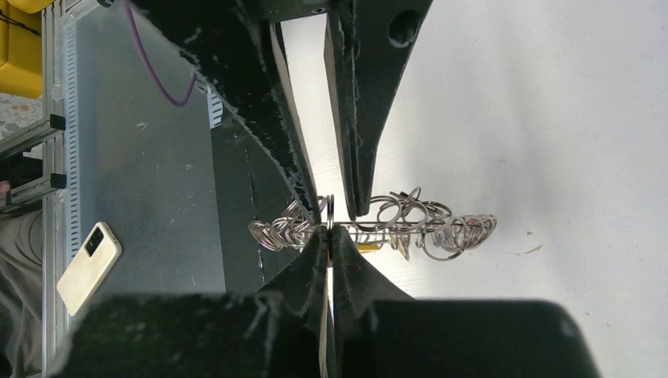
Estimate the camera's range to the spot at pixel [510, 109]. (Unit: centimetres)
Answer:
The depth is 36 cm.
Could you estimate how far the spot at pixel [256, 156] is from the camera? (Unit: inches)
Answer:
Depth: 19 in.
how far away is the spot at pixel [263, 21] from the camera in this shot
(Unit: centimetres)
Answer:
It's 7 cm away.
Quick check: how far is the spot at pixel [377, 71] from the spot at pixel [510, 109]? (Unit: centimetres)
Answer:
I get 33 cm.
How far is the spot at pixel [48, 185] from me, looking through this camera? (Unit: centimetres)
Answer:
66 cm.
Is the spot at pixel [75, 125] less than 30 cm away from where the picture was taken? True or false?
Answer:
False
